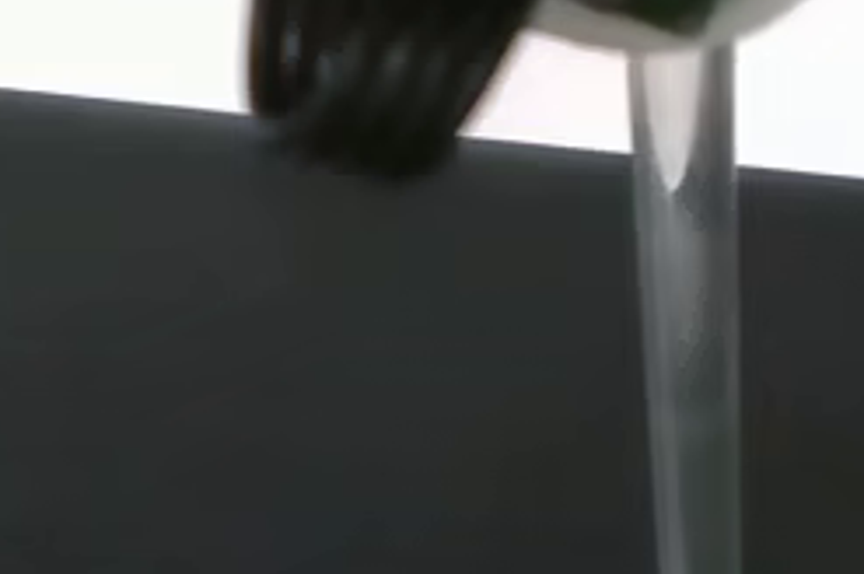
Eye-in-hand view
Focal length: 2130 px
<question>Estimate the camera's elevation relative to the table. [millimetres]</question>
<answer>391 millimeters</answer>
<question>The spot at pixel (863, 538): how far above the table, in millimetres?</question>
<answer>0 millimeters</answer>
